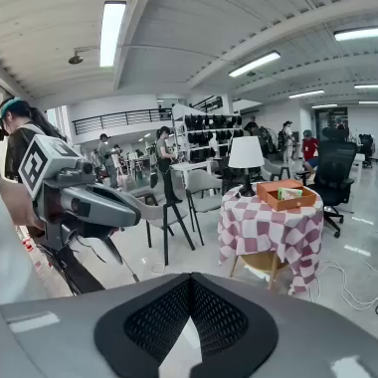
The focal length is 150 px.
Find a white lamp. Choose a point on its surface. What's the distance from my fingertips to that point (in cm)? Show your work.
Where the fingertips would meet: pixel (185, 272), depth ~ 10.7 cm
White lamp: pixel (246, 154), depth ~ 80.6 cm
Forward = object depth - fingertip depth = 80.6 - 10.7 = 69.9 cm
Right of the fingertips ~ 30.6 cm
Down from the fingertips ~ -31.9 cm
Distance = sqrt(forward**2 + right**2 + down**2) = sqrt(69.9**2 + 30.6**2 + (-31.9)**2) = 82.7 cm
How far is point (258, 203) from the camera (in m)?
0.801
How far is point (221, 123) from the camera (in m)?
3.876
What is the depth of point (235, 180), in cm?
323.5
